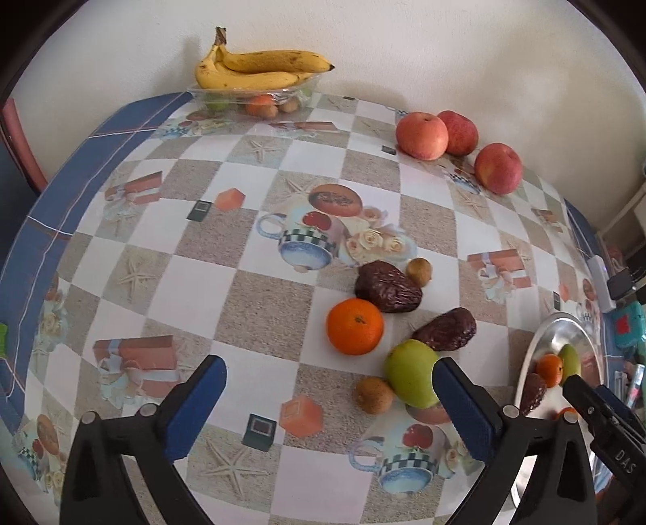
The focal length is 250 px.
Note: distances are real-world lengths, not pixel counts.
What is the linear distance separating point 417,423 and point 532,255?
0.852 ft

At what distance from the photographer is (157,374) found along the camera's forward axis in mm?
147

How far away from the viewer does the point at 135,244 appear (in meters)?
0.189

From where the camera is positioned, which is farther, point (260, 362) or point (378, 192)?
point (378, 192)

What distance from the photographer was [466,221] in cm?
24.3

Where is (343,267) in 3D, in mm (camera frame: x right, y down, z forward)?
(14, -14, 205)

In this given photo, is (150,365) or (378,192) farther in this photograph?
(378,192)

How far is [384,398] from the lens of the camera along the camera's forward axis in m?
0.144

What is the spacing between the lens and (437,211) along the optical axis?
242 mm

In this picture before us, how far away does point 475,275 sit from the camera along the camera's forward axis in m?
0.219

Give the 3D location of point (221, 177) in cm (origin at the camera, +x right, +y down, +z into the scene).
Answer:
(-11.3, -11.4, 23.0)

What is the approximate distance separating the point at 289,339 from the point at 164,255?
13.7cm

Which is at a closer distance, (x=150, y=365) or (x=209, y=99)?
(x=150, y=365)

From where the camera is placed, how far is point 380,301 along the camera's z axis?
0.561 ft

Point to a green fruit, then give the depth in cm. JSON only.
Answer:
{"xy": [411, 372], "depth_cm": 14.4}

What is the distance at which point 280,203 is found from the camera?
0.224 metres

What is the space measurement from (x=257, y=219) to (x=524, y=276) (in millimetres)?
302

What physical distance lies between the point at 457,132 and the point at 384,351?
1.065 ft
